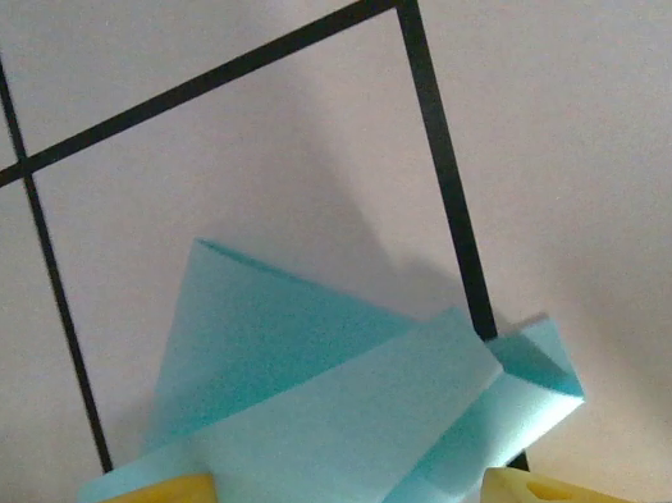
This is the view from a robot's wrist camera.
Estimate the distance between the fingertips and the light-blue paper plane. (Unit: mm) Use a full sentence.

The light-blue paper plane sits 15 mm from the gripper's fingertips.

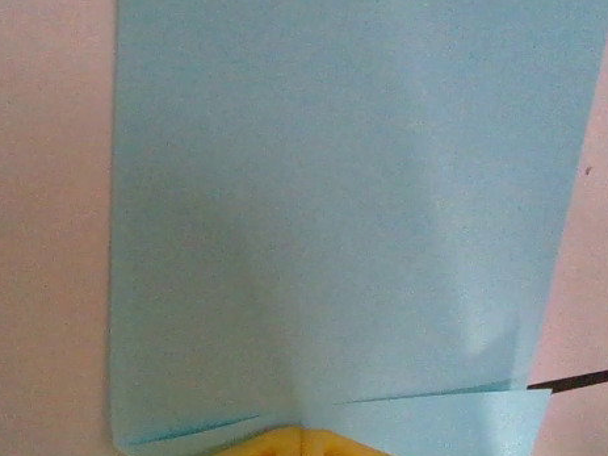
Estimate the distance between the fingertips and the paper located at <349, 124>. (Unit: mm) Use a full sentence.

The paper located at <349, 124> sits 58 mm from the gripper's fingertips.

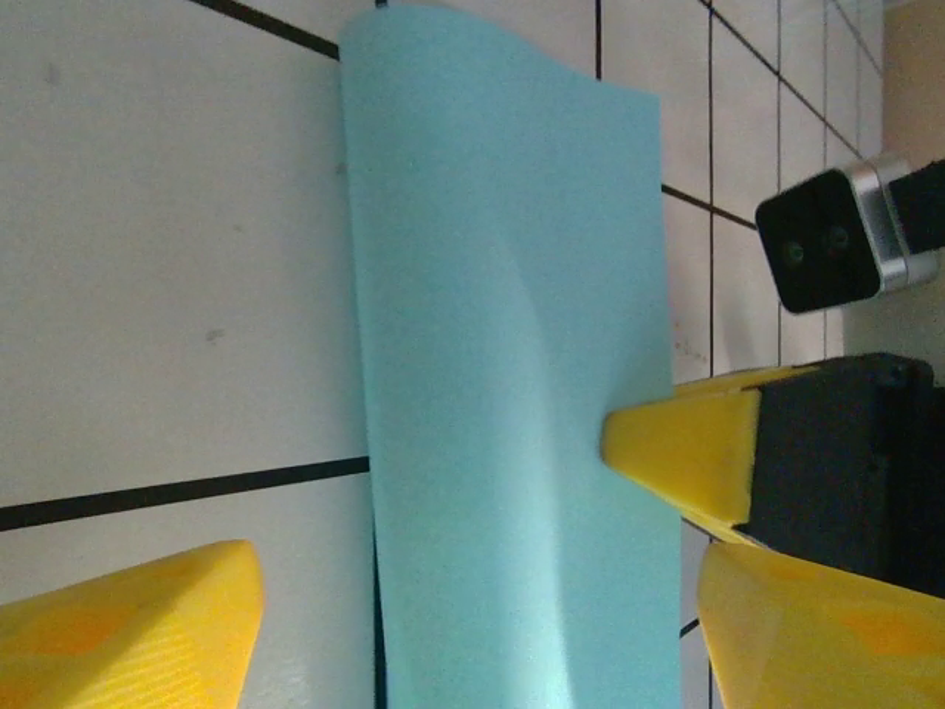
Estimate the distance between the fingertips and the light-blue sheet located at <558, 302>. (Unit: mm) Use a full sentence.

The light-blue sheet sits 87 mm from the gripper's fingertips.

